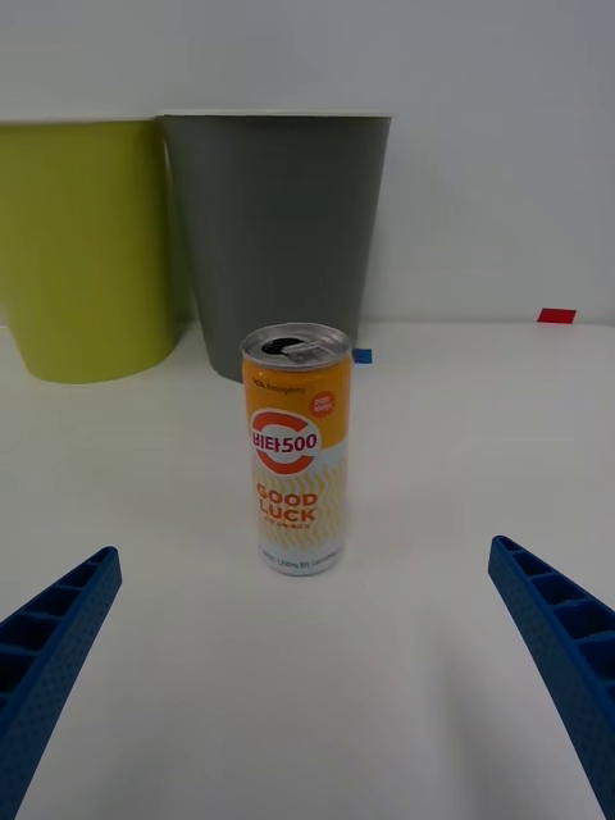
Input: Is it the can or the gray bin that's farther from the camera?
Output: Farther: the gray bin
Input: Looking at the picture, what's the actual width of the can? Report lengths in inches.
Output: About 1.8 inches.
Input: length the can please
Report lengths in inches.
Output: close to 5.4 inches
